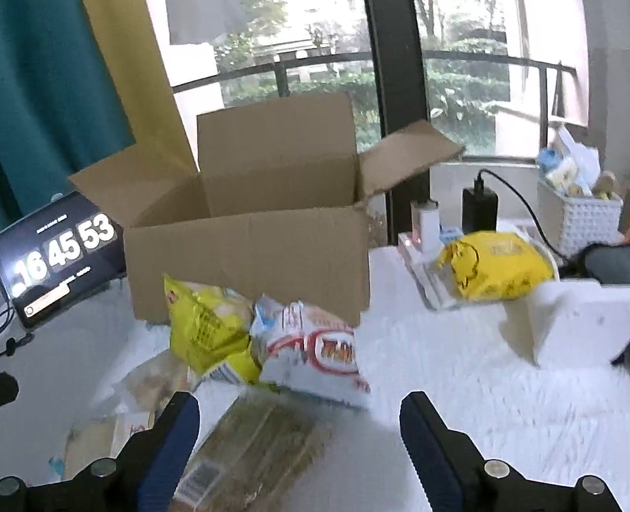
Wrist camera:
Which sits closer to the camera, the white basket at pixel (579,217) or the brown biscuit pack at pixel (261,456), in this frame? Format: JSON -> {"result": "brown biscuit pack"}
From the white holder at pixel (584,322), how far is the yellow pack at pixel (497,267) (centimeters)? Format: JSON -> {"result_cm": 11.5}
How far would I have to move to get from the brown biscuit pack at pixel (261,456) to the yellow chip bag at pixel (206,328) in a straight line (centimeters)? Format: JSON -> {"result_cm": 10.7}
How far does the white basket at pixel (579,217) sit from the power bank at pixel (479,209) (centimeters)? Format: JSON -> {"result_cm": 13.3}
